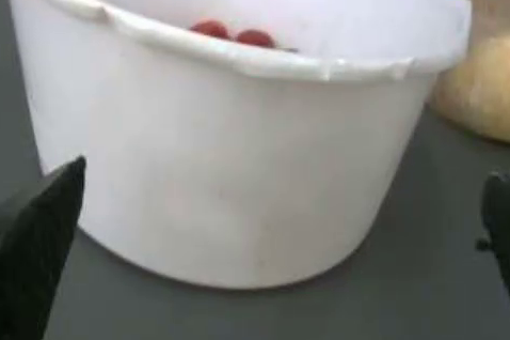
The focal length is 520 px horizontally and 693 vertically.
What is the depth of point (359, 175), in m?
0.21
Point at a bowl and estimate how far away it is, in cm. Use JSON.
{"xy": [222, 93], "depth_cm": 17.2}
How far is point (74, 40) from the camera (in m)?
0.18
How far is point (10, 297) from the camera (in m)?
0.09
